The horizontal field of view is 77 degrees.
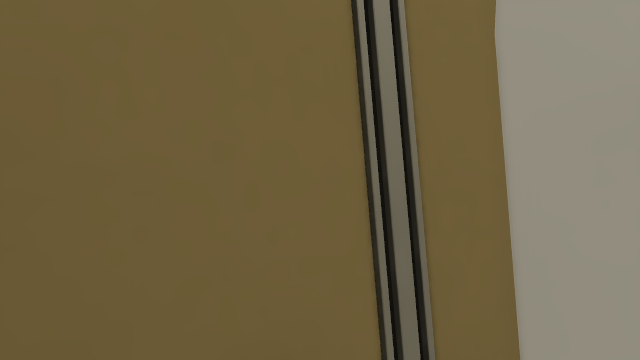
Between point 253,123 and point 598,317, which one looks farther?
point 253,123

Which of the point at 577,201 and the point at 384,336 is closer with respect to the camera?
the point at 577,201

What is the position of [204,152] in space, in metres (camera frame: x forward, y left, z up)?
(0.096, 0.027, 0.007)

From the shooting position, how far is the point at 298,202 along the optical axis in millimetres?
106

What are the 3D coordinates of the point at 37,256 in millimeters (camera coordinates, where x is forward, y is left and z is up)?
(80, 56, -15)

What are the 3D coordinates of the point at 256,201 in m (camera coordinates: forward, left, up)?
(0.101, 0.016, -0.005)

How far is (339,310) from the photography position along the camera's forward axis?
0.110 meters

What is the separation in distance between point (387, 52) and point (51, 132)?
0.290 feet

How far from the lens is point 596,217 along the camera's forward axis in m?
0.066

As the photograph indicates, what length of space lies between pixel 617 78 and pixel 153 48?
0.296 feet

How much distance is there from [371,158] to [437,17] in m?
0.055

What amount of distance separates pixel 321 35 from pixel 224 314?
7.7 centimetres

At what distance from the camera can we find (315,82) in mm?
110

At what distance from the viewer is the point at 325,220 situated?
0.109m

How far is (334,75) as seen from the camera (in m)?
0.113

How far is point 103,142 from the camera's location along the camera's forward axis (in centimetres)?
8.6

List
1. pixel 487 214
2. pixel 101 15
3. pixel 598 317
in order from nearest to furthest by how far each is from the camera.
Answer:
1. pixel 598 317
2. pixel 101 15
3. pixel 487 214

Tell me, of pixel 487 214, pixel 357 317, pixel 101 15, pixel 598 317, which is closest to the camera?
pixel 598 317

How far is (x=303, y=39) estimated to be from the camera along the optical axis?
0.358ft

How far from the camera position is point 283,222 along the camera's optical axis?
0.104m
